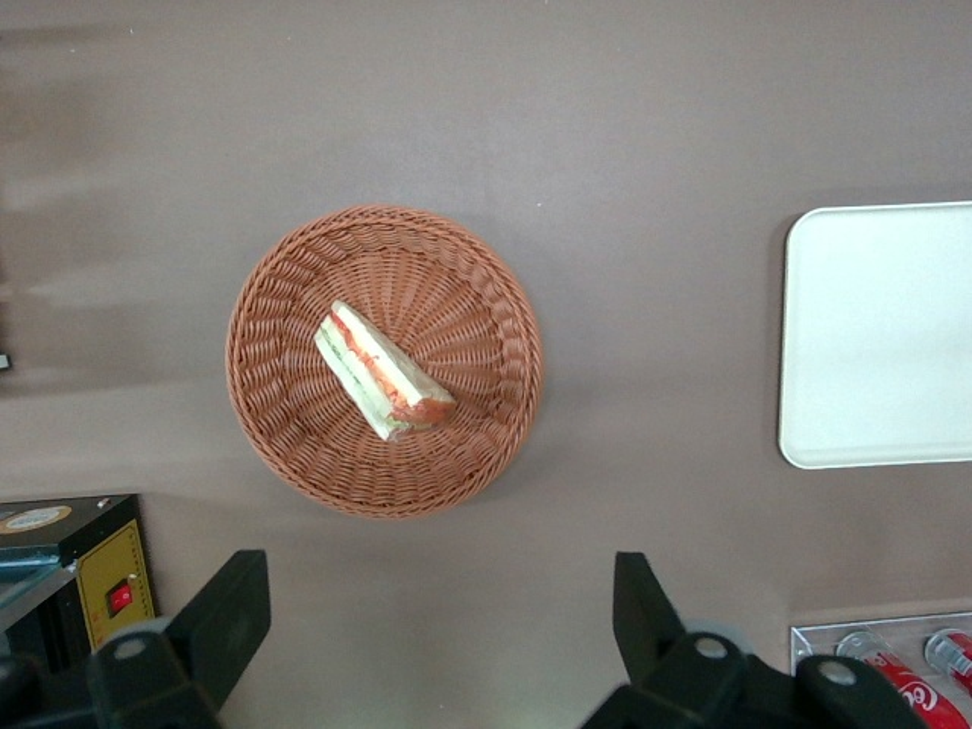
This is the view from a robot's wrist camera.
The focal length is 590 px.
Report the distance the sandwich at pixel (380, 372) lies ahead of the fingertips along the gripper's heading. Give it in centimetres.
About 33.8 centimeters
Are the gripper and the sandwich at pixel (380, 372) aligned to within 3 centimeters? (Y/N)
N
